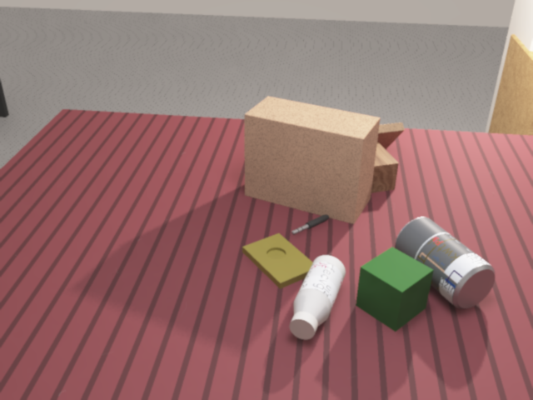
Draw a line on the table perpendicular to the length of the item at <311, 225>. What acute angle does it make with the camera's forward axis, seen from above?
39°.
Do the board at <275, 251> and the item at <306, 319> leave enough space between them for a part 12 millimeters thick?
No.
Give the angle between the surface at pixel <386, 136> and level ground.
50°.
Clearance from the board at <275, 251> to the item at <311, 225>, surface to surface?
20 millimeters.
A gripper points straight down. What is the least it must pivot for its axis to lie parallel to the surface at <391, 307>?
0°.
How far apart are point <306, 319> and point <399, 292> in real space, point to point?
111 millimeters.
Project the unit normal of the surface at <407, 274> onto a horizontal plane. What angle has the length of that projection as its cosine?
90°.
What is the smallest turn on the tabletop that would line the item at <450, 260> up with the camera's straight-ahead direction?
27°.
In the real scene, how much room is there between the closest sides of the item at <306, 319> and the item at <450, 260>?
86 millimeters.
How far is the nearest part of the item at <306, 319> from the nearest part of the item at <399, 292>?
22 millimeters.
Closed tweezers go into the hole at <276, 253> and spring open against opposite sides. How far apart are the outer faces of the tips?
27 millimeters.
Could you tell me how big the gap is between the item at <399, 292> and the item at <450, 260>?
17 millimeters.
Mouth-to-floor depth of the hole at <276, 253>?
5 millimeters.
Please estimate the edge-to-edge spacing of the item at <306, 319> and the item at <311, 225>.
98 millimeters.
